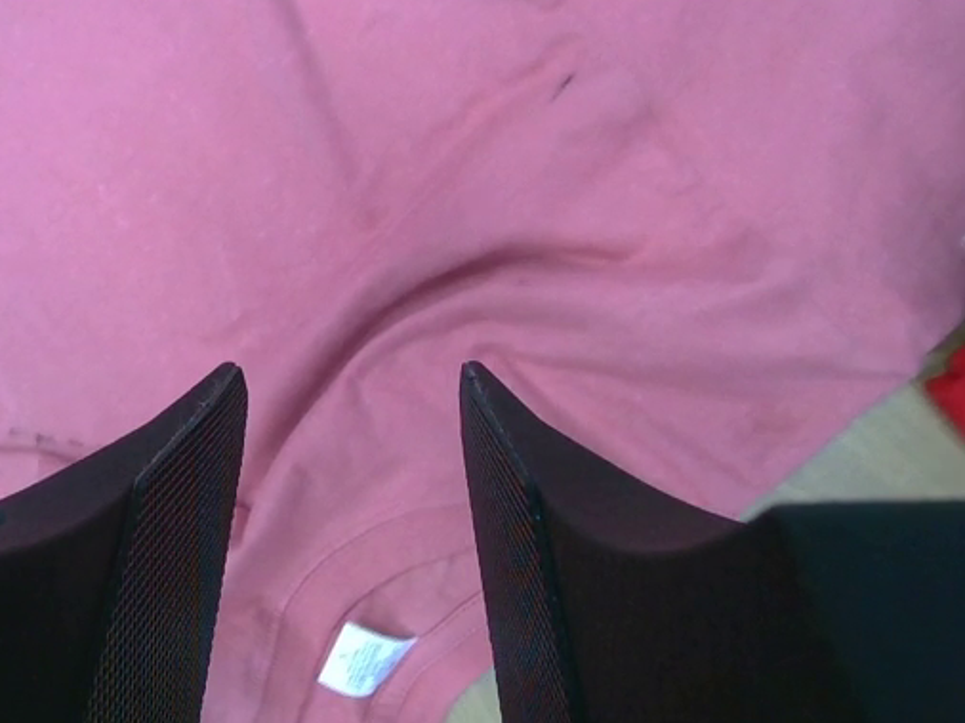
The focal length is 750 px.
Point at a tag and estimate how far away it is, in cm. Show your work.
Location: (363, 659)
Endpoints: (350, 694), (379, 634)
Span in pixels = sqrt((379 - 350)^2 + (694 - 634)^2) = 67 px
Physical span: about 2.5 cm
Depth = focal length * physical span / span in pixels = 750 * 2.5 / 67 = 28.0 cm
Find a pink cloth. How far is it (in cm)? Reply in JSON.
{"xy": [346, 105], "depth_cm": 28.3}
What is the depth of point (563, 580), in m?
0.067
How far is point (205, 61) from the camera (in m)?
0.295
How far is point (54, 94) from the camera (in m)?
0.311
